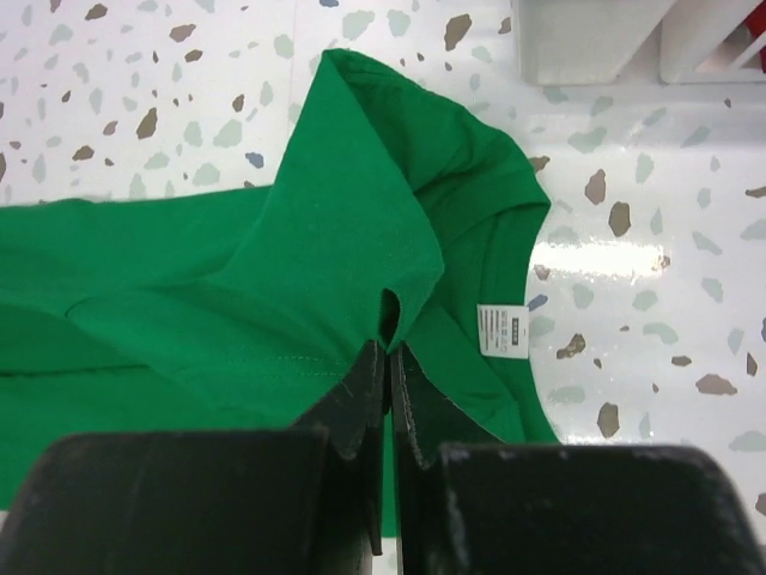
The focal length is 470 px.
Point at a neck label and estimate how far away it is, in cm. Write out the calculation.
Location: (503, 332)
Edge pixels: (502, 304), (502, 357)
Size in pixels = 357 - 304 = 53 px
True size ≈ 3.2 cm
Distance from the camera = focal length × true size / size in pixels = 470 × 3.2 / 53 = 28.4 cm
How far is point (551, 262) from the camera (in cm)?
28.4
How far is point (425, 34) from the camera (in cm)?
30.1
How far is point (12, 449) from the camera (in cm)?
34.6
